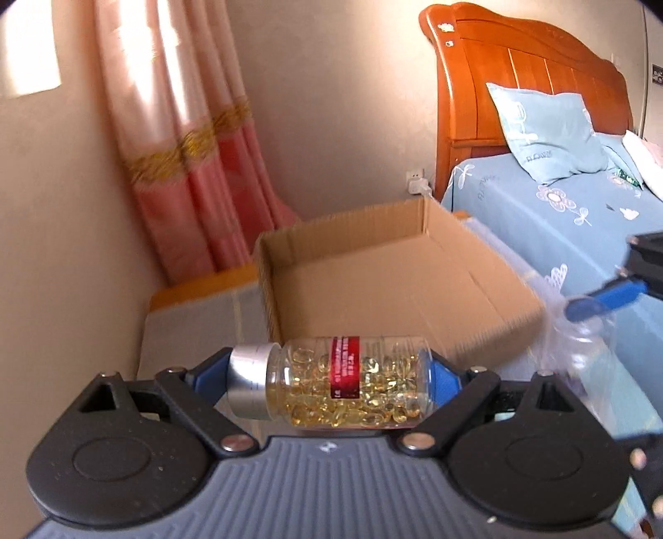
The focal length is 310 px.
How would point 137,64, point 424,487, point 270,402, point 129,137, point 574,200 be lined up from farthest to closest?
point 574,200 > point 129,137 > point 137,64 > point 270,402 > point 424,487

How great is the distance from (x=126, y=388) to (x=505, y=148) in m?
1.313

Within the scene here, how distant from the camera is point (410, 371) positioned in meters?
0.119

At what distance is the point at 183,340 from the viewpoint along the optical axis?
35.6cm

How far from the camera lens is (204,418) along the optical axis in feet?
0.226

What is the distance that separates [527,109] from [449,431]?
4.062 ft

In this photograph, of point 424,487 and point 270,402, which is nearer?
point 424,487

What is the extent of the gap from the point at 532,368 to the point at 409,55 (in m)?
1.101

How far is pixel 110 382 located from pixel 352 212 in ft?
1.212

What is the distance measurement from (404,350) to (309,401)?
0.148 feet

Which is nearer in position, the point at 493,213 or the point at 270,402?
the point at 270,402

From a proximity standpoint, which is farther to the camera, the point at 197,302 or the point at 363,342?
the point at 197,302

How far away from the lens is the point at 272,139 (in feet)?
3.176

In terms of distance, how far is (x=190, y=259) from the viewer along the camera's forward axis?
1.719 feet

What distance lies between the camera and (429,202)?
1.372 feet

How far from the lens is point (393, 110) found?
101.9 cm

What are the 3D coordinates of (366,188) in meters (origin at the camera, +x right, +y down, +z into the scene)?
(0.155, -0.362, 1.193)

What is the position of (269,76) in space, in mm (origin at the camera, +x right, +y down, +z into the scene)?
(-191, -656, 837)

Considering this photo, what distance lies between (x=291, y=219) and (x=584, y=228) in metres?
0.902

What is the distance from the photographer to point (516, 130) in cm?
86.3

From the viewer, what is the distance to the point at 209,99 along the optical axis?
1.673 feet

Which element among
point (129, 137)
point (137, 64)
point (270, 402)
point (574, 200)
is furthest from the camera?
point (574, 200)

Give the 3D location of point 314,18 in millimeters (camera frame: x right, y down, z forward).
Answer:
(-45, -854, 743)
